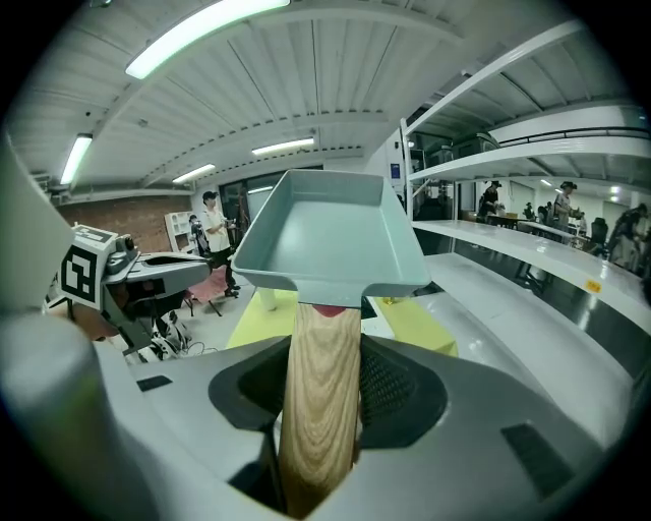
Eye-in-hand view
[request] Estimate the distance between the camera and the point at <235, 201>.
[reply] approximately 4.43 metres
[request] How far into the scene is the point at <235, 140>, counting from the camera?
[reply] approximately 2.11 metres
[request] Work out which of the point at <246, 305> and the point at <252, 181> is closer to the camera.
[reply] the point at <246, 305>
[request] Can you tell me whether the point at <271, 127> or the point at <203, 188> is closer to the camera?
[reply] the point at <271, 127>
[request] What's the range from the camera to the point at <359, 118>?
[reply] approximately 2.07 metres
[request] Determine the distance from the point at <271, 127> to the point at <203, 188>.
[reply] approximately 3.73 metres
